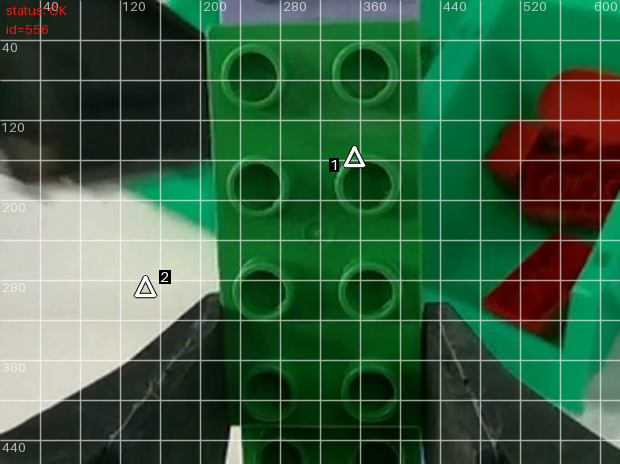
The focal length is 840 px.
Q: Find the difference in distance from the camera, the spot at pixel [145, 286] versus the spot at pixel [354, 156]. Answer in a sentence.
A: The spot at pixel [145, 286] sits 44.5 centimeters further back.
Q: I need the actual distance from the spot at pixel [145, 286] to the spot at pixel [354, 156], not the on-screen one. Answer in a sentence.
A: It comes to 46.2 centimeters.
